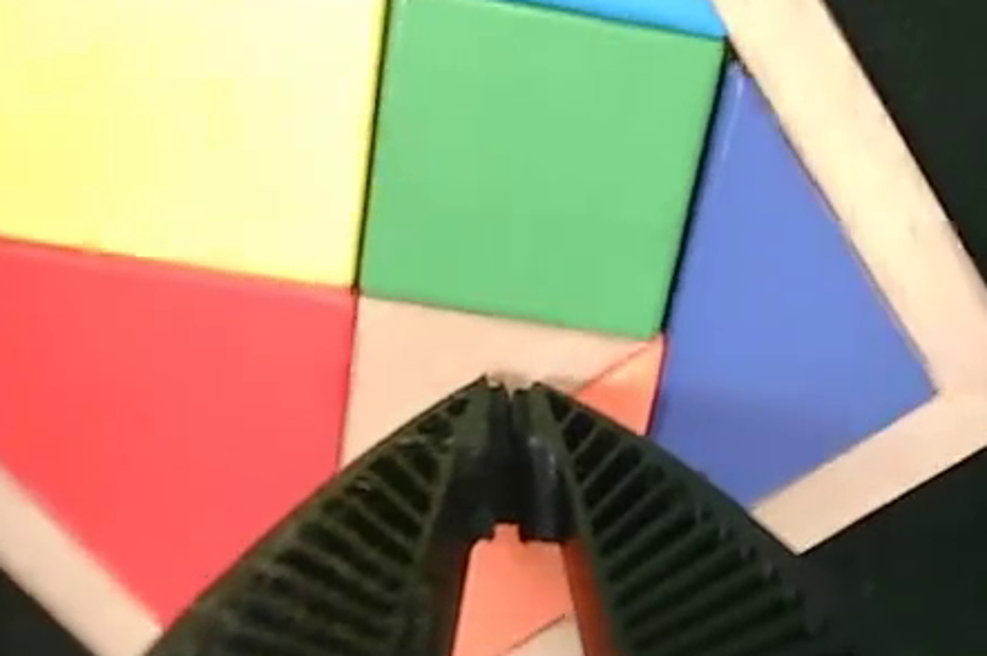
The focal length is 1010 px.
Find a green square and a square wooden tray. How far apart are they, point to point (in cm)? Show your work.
Green square: pixel (534, 157), depth ≈ 11.5 cm
Square wooden tray: pixel (874, 204), depth ≈ 11.8 cm
Offset across the image ≈ 4.0 cm
Depth offset = 11.8 - 11.5 = 0.3 cm
Distance = sqrt(offset across the image^2 + depth offset^2) = sqrt(4.0^2 + 0.3^2) = 4.0 cm
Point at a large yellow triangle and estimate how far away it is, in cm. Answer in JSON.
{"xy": [155, 47], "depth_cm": 11.2}
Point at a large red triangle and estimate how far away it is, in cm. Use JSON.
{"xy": [110, 404], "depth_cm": 12.6}
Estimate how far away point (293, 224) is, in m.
0.119
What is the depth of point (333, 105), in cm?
11.5
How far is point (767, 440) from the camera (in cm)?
12.7
